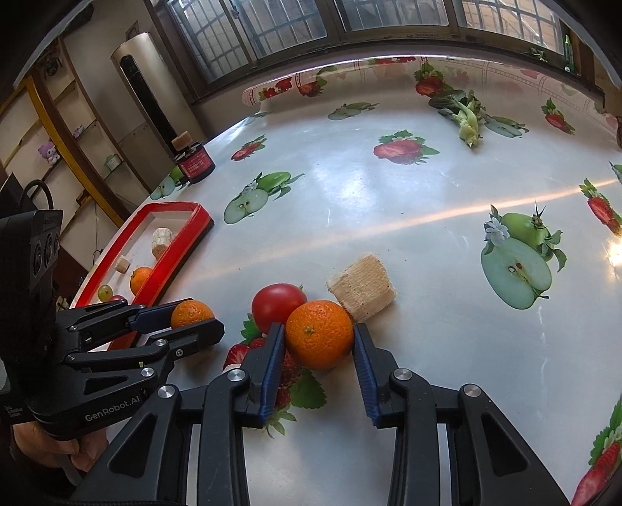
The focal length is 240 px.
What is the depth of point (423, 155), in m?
0.22
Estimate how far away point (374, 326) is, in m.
0.14
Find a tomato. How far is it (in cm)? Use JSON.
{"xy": [273, 304], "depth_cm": 13.1}
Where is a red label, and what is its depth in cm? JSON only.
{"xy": [199, 162], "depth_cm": 34.8}
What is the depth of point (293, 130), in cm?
36.9
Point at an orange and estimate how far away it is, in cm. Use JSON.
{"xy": [318, 329], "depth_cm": 10.7}
